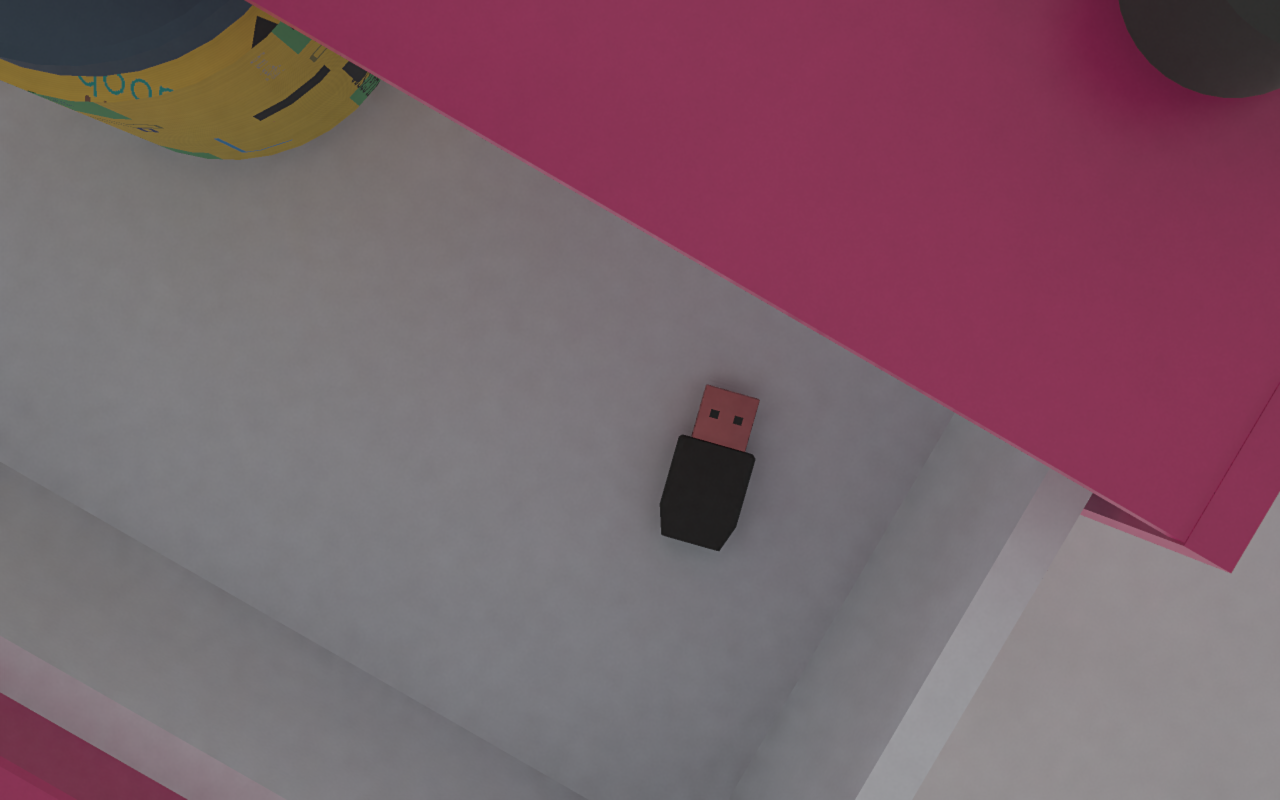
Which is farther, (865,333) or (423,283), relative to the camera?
(423,283)

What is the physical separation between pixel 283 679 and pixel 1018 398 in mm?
168

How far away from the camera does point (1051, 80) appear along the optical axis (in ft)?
0.826

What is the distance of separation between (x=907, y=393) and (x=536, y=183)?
0.305ft

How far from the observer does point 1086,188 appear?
0.828 ft

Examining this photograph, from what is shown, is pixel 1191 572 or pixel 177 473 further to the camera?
pixel 1191 572

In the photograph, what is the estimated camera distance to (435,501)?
392mm

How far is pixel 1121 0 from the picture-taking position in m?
0.250

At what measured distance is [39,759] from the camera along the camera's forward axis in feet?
0.894

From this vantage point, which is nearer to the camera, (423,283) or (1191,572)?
(423,283)

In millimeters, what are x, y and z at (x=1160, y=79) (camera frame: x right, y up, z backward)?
(73, 45, -252)

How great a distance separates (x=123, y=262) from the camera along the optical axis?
0.390 m

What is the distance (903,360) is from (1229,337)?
46 millimetres

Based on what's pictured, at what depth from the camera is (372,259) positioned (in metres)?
0.390

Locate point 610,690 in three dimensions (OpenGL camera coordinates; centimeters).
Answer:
(-0.6, -6.4, -39.3)

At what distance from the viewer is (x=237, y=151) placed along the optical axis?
0.370 metres

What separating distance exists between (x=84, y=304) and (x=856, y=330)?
8.08 inches

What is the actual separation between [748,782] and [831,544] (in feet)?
0.178

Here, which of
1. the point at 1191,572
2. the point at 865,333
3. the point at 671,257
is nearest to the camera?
the point at 865,333

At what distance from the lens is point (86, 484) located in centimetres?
39.2

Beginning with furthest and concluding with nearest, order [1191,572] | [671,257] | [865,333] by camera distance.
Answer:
1. [1191,572]
2. [671,257]
3. [865,333]

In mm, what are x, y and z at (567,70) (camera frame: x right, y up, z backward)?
(-10, 46, -252)

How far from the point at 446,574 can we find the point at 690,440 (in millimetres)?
62
